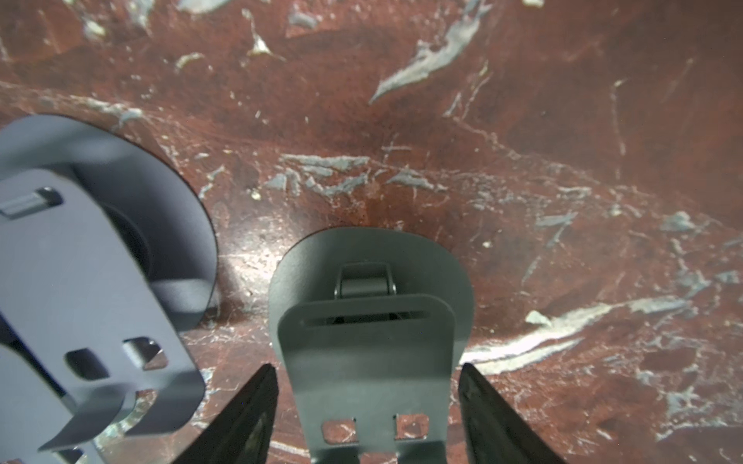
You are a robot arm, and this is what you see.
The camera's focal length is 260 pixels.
side offset the dark grey phone stand at (109, 245): 7.7 cm left
Tool tip up/down in camera frame to the dark grey phone stand at (109, 245): up
